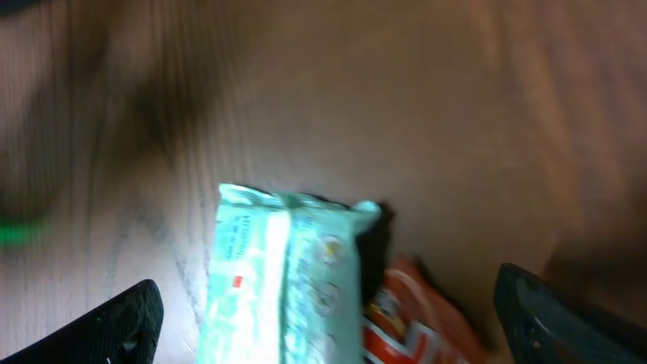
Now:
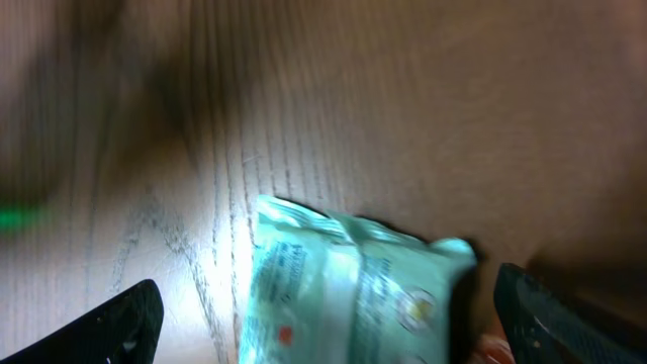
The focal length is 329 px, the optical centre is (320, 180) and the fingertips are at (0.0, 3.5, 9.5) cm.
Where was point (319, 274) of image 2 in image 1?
[263, 234]
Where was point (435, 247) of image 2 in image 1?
[352, 208]
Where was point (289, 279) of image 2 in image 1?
[241, 241]
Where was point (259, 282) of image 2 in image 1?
[219, 246]
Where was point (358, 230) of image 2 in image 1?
[293, 201]
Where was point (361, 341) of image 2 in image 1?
[290, 277]
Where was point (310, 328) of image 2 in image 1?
[256, 274]
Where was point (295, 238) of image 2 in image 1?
[246, 211]
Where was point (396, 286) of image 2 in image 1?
[315, 235]
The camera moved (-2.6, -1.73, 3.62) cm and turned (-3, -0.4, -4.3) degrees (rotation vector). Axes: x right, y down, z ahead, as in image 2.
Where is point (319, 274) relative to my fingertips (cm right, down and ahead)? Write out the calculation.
In image 1: (263, 234)
Lens distortion: small
With the camera's turn undone = (263, 234) rotated by (3, 0.4, 4.3) degrees = (263, 212)
Shift in y = 212 − 274 = -62 px
Pixels from centre = 212 − 180 = 32 px
Depth = (focal length × move down − pixels from centre × move ahead) / shift = (329 × (-1.73) − 32 × 3.62) / (-62) = (-569.17 − 115.84) / (-62) = -685.01 / (-62) = 11.0 cm
Right of the camera = (x − centre x) × depth / focal length = (319 − 320) × 11.0 / 329 = 0.0 cm
Down from the camera = (y − centre y) × depth / focal length = (274 − 180) × 11.0 / 329 = 3.1 cm
Offset = (right, down, depth) − fingertips = (0.0, 3.1, 11.0) − (0.0, 3.5, 9.5) = (0.0, -0.4, 1.5) cm
Between the fingers? no
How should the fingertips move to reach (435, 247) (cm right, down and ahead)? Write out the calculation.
In image 1: (352, 208)
Lens distortion: small
With the camera's turn undone = (352, 208) rotated by (3, 0.4, 4.3) degrees = (353, 193)
Shift in x = 353 − 435 = -82 px
Pixels from centre = 353 − 320 = 33 px
Depth = (focal length × move right − pixels from centre × move ahead) / shift = (329 × (-2.6) − 33 × 3.62) / (-82) = (-855.4 − 119.46) / (-82) = -974.86 / (-82) = 11.9 cm
Right of the camera = (x − centre x) × depth / focal length = (435 − 320) × 11.9 / 329 = 4.2 cm
Down from the camera = (y − centre y) × depth / focal length = (247 − 180) × 11.9 / 329 = 2.4 cm
Offset = (right, down, depth) − fingertips = (4.2, 2.4, 11.9) − (0.0, 3.5, 9.5) = (4.2, -1.1, 2.4) cm
Between the fingers? no
